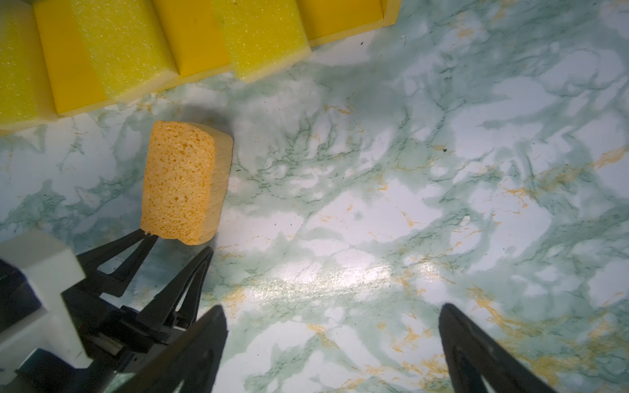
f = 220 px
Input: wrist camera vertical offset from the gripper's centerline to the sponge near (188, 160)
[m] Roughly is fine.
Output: up: 0.02m
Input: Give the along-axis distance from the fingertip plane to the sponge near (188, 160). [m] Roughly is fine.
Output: roughly 0.14m
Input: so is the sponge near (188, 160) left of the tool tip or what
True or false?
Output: true
